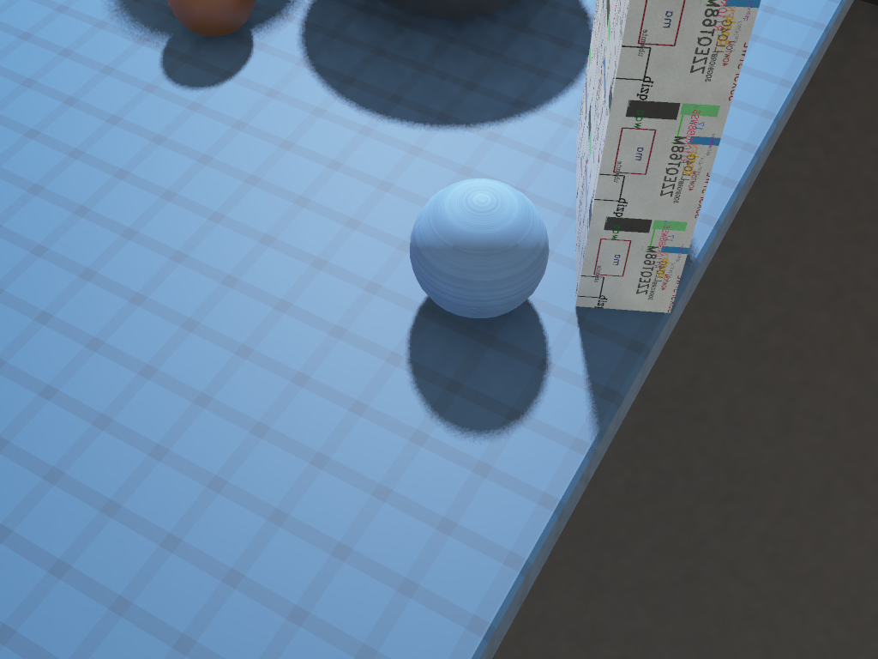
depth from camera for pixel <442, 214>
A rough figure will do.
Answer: It's roughly 15 in from the lens.
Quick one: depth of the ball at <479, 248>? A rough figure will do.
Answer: 15 in or so.
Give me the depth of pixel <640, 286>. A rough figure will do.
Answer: Maybe 16 in.
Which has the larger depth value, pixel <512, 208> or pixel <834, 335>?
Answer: Pixel <834, 335>.
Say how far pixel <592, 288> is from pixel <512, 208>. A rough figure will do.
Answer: About 2 in, straight-line.
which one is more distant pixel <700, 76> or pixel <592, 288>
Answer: Pixel <592, 288> is more distant.
